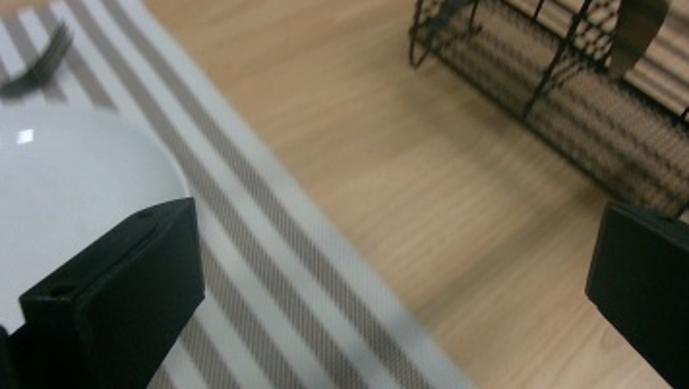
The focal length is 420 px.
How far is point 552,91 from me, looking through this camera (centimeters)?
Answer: 29.2 cm
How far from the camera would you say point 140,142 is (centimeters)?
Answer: 24.9 cm
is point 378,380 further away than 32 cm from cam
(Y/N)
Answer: N
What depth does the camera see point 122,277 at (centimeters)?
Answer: 6.5 cm
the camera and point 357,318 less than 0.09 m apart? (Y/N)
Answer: N
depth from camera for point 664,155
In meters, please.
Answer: 0.260 m
